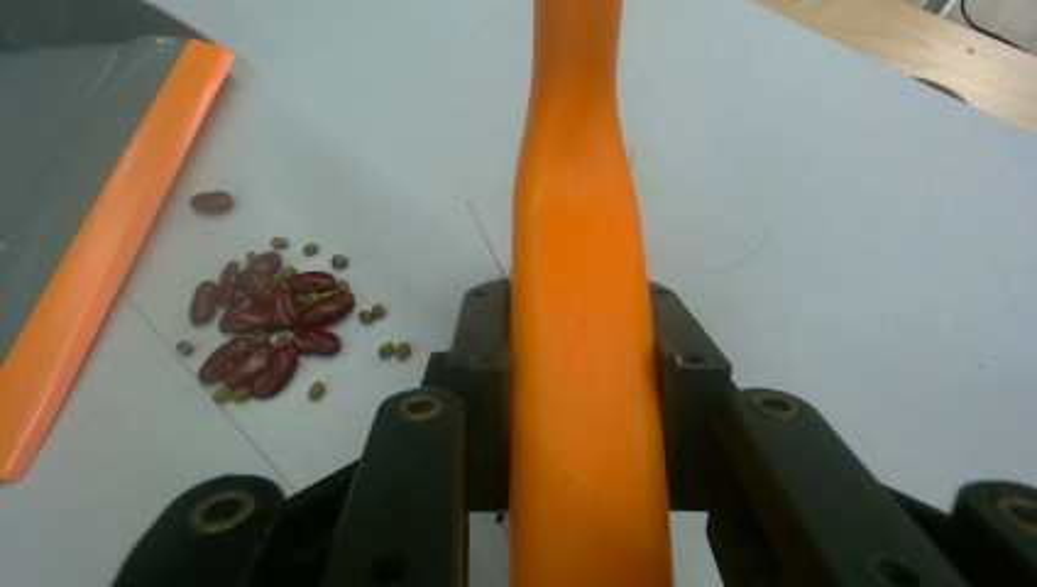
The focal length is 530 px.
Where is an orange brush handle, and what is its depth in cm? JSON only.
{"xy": [588, 461], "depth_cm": 7.5}
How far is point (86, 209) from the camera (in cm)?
19.2
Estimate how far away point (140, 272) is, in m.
0.180
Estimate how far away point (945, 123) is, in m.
0.229
